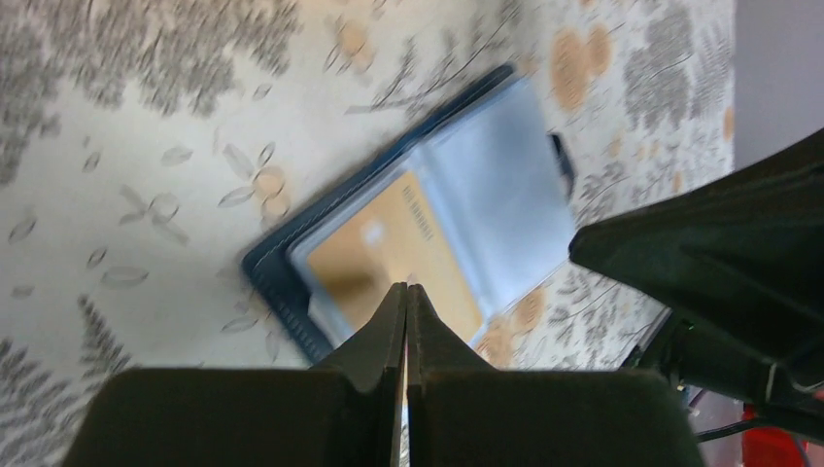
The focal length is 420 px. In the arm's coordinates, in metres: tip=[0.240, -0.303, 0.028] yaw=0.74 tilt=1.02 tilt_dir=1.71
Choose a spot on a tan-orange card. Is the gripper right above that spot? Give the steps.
Tan-orange card: at (387, 248)
Going straight down, the gripper lands at: (370, 281)
Gap right in the image: about -0.001 m
Gap up in the image: about 0.014 m
Image right, in the arm's axes = (cos(yaw), sin(yaw)) = (cos(0.74), sin(0.74)) = (0.738, 0.674)
Image up, in the arm's axes = (-sin(yaw), cos(yaw)) = (-0.674, 0.738)
Move = gap right * image right + gap up * image up = -0.001 * (0.738, 0.674) + 0.014 * (-0.674, 0.738) = (-0.010, 0.010) m
Target = tip + move = (0.240, -0.303) + (-0.010, 0.010) = (0.230, -0.293) m
Distance to move = sqrt((-0.010)^2 + 0.010^2) = 0.014 m
Lined up (within 0.02 m)? 0.014 < 0.02, so yes
